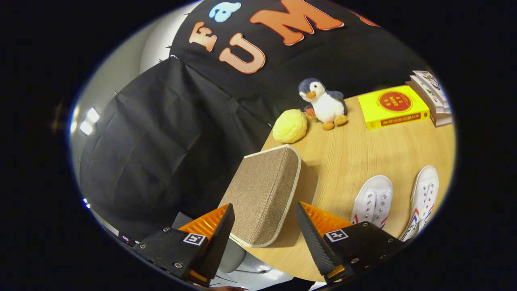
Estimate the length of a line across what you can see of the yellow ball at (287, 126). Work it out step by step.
Actual span ~ 14.5 cm
Edges: (273, 126), (308, 126)
Span in pixels = 308 - 273 = 35 px
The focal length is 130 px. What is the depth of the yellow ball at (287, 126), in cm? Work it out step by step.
Distance from the camera = focal length * actual span / span in pixels = 130 * 14.5 / 35 = 53.9 cm
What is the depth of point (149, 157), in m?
0.701
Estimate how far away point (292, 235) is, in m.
0.243
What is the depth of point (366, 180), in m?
0.243
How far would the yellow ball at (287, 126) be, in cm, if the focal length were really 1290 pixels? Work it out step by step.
Distance from the camera = focal length * actual span / span in pixels = 1290 * 14.5 / 35 = 534.4 cm
